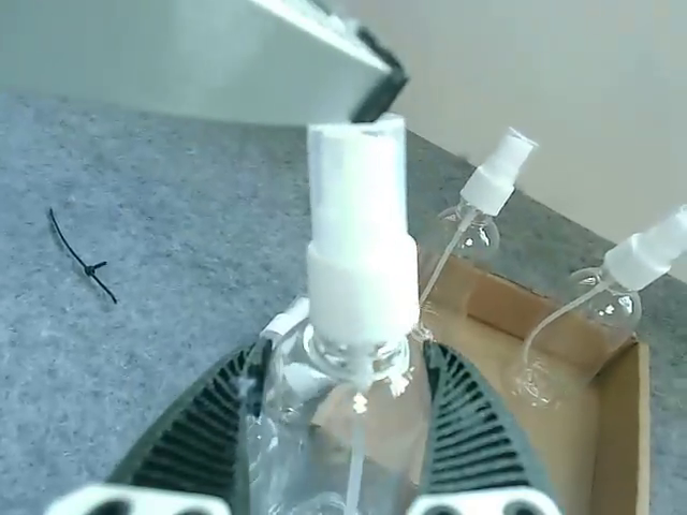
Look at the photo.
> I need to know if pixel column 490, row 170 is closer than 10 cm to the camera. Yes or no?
No
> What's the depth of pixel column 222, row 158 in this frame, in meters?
Looks like 0.435 m.
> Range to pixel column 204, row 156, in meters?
Somewhere near 0.433 m.
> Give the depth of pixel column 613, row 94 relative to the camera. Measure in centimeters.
The camera is 39.4 cm from pixel column 613, row 94.
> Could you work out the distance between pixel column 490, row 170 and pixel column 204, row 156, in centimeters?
Best guess: 28.1 cm.
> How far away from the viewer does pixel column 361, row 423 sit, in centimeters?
Its depth is about 10.7 cm.
